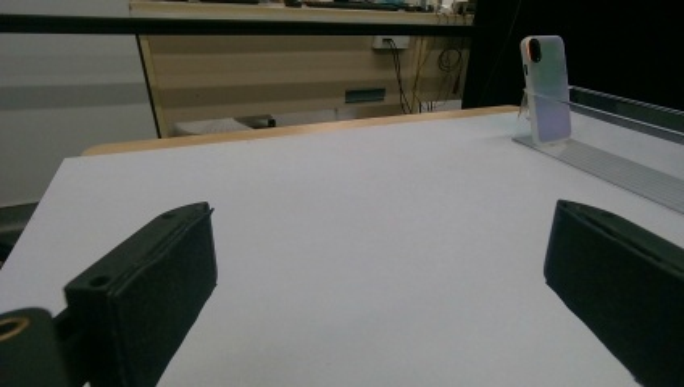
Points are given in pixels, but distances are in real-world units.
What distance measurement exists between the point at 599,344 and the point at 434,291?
9.6 centimetres

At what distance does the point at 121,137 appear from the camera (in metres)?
1.312

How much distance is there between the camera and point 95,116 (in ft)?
4.079

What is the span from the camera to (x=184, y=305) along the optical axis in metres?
0.077

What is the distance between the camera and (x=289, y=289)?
0.230 metres

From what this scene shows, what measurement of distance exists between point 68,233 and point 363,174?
10.61 inches

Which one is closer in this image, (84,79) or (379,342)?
(379,342)

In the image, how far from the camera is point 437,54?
1708mm

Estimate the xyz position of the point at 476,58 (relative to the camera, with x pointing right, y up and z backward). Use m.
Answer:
(0.575, 0.578, -1.496)

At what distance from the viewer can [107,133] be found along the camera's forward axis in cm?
128.3

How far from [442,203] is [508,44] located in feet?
4.445

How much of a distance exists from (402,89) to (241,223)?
1580 millimetres

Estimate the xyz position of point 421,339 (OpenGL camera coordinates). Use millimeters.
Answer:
(45, -84, -200)

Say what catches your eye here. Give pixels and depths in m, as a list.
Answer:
- phone case (546, 87): 0.472 m

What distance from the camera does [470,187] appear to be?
0.369 m

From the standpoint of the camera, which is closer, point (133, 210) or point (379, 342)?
point (379, 342)

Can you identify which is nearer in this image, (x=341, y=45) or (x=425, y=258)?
(x=425, y=258)

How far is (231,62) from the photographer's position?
1365 millimetres
